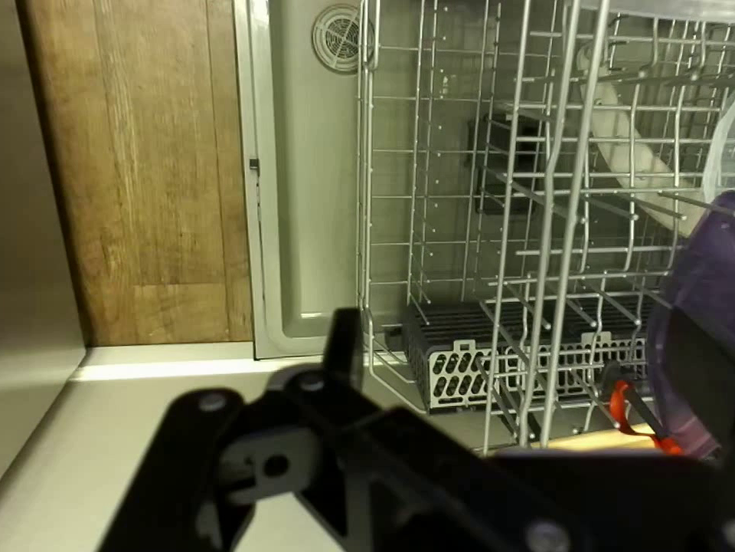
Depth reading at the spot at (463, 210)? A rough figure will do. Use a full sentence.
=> From where the picture was taken, the spot at (463, 210) is about 81 cm away.
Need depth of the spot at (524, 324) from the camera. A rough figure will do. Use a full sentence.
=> The spot at (524, 324) appears at a camera distance of 73 cm.
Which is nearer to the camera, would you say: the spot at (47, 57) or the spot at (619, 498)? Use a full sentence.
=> When the spot at (47, 57) and the spot at (619, 498) are compared by distance to the camera, the closer is the spot at (619, 498).
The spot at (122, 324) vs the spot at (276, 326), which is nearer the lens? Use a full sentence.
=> Comparing the spot at (122, 324) and the spot at (276, 326), the smaller distance from the camera belongs to the spot at (276, 326).
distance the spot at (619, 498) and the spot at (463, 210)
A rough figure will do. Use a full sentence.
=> The direct distance between the spot at (619, 498) and the spot at (463, 210) works out to 74 cm.
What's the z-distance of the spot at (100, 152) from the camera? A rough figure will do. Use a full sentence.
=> Relative to the camera, the spot at (100, 152) sits at a depth of 90 cm.
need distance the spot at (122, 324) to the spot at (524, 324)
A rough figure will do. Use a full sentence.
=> The spot at (122, 324) and the spot at (524, 324) sit about 68 cm from each other.
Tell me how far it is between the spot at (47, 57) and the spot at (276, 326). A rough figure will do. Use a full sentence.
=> The direct distance between the spot at (47, 57) and the spot at (276, 326) works out to 51 cm.
